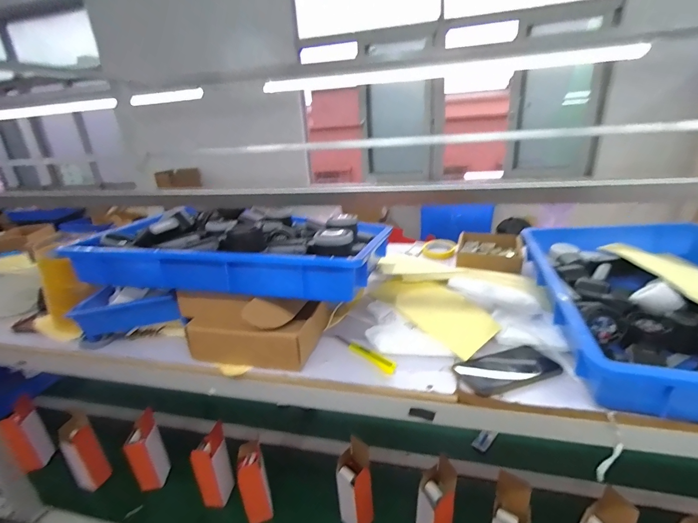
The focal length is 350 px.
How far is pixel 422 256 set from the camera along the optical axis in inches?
41.93

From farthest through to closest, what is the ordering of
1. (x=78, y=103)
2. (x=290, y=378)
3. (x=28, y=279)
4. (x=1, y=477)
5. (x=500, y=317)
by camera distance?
(x=78, y=103), (x=1, y=477), (x=28, y=279), (x=500, y=317), (x=290, y=378)

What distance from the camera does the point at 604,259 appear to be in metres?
0.766

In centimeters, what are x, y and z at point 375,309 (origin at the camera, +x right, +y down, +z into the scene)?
(5.1, 9.3, 67.9)

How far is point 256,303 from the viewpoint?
0.584m

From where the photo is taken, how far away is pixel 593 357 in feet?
1.489

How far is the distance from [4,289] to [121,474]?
2.392ft

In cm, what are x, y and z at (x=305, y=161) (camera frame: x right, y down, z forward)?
(-28.9, -67.1, 234.6)

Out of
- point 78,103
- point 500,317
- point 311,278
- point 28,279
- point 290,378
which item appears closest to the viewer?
point 311,278

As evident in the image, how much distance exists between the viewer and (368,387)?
1.818 feet

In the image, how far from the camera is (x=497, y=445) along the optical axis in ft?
3.456

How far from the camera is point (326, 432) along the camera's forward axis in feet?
3.864

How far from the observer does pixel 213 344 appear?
63.6 centimetres

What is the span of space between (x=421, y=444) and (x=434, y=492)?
34.2 centimetres

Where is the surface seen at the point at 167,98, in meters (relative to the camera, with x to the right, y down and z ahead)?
(-0.805, -0.723, 1.547)

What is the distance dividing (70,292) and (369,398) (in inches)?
25.09

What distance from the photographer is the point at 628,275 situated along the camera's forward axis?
2.374 feet

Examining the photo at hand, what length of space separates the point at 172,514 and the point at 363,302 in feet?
2.553

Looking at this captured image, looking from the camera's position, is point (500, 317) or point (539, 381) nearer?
point (539, 381)

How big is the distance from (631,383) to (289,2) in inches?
108.19

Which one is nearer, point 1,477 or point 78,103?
point 1,477

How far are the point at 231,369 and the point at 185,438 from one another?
88.8 centimetres

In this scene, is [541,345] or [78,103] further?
[78,103]
